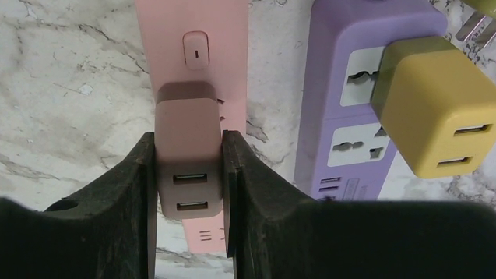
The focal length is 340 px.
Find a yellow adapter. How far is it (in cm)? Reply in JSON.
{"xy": [444, 111], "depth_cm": 11.4}
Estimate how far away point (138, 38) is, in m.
0.168
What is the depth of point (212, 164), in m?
0.126
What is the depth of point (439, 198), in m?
0.297
